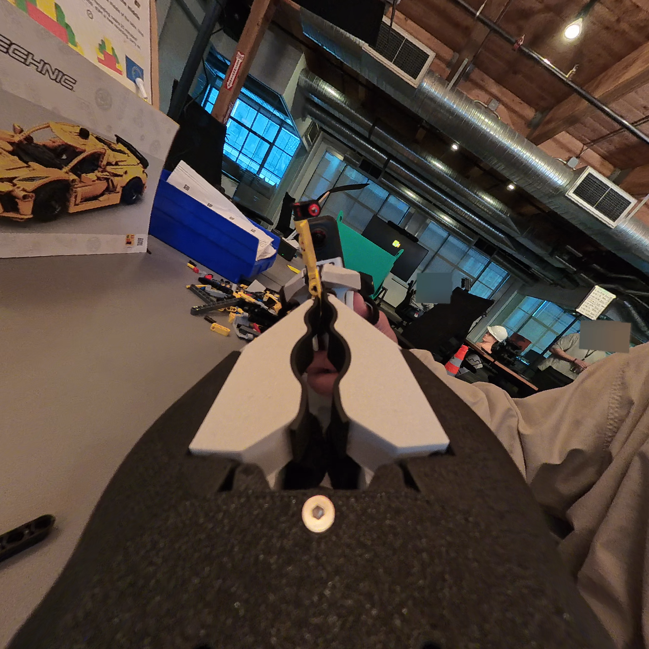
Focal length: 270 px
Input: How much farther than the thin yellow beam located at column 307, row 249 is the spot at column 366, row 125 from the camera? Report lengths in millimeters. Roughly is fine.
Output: Along the optical axis, the spot at column 366, row 125 is offset behind the thin yellow beam located at column 307, row 249 by 4544 millimeters.
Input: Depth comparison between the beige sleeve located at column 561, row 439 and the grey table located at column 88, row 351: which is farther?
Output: Between the grey table located at column 88, row 351 and the beige sleeve located at column 561, row 439, the one that lies farther from the camera is the beige sleeve.
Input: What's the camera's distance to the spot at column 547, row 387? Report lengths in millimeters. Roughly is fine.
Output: The depth of the spot at column 547, row 387 is 3181 millimeters.
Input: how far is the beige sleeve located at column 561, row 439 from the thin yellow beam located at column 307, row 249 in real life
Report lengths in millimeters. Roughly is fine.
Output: The 3D distance between the thin yellow beam located at column 307, row 249 and the beige sleeve located at column 561, row 439 comes to 397 millimeters.
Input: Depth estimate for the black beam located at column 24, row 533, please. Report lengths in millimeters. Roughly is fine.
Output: The depth of the black beam located at column 24, row 533 is 115 millimeters.
